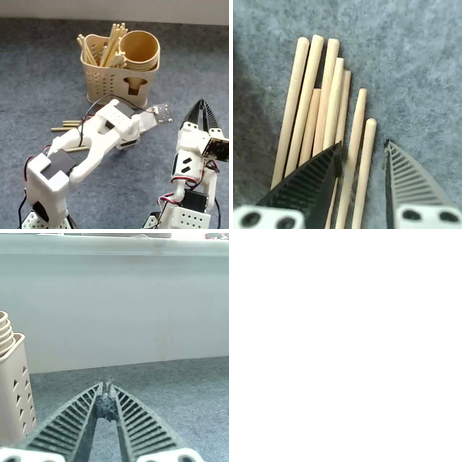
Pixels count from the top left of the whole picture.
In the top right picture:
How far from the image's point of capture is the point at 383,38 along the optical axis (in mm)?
102

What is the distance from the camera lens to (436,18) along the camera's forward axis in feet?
0.315

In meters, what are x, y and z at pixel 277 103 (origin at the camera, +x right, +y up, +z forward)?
(-0.040, 0.006, 0.122)

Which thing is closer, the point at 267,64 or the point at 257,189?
the point at 267,64

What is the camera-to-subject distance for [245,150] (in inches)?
5.36

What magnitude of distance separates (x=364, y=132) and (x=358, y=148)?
1.0 cm

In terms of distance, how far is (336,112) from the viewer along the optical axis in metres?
0.114

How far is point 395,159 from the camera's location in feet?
0.355

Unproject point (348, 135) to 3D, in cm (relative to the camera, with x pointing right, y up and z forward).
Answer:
(0.0, -1.2, 12.1)

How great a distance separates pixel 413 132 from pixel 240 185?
0.118m

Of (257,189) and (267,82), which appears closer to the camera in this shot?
(267,82)

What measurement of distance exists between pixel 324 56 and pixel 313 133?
0.138 feet

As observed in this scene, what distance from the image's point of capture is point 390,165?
10.5 cm

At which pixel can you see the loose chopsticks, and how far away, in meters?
(324,109), 0.115 meters

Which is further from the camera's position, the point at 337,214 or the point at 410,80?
the point at 337,214

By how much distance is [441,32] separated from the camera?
0.320 ft

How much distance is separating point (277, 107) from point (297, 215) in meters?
0.067

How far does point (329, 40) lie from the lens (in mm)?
105
